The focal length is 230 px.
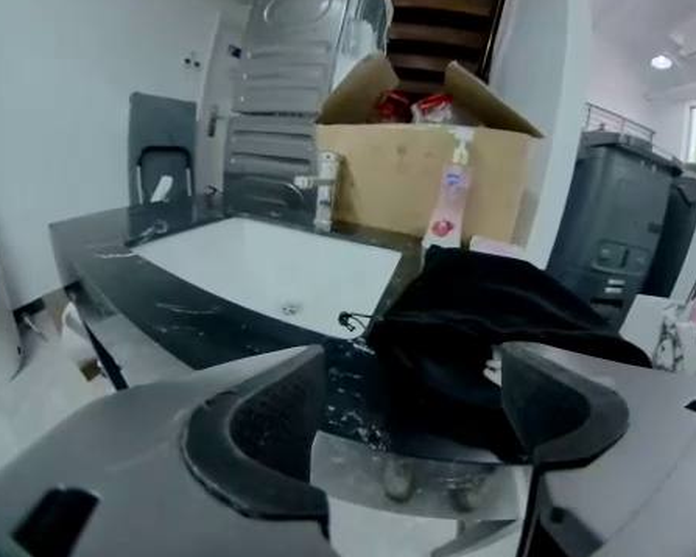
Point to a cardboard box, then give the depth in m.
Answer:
(427, 171), 0.468 m

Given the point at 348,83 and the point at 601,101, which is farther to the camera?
the point at 601,101

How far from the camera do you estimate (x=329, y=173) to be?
52.4 centimetres

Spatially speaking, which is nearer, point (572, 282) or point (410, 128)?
point (410, 128)

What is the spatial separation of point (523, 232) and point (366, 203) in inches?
23.25

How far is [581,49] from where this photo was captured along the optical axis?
27.5cm

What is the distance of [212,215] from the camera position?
563 millimetres

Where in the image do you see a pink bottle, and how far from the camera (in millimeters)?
(450, 201), 420 millimeters

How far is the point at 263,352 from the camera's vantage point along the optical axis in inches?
8.11

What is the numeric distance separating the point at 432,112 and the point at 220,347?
80.3 centimetres

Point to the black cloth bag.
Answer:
[505,310]

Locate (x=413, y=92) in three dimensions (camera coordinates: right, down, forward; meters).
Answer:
(0.529, -1.722, 1.698)

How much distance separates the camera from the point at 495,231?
47.5cm

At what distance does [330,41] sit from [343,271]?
2.824 feet

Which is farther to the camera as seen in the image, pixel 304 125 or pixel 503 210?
pixel 304 125

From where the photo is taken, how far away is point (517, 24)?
67.4 cm

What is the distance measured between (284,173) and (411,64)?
1.691 metres

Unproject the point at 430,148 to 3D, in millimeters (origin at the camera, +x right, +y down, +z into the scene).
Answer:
(171, -282, 437)

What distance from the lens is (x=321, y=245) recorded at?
0.517 meters

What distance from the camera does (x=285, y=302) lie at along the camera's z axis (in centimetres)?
38.4
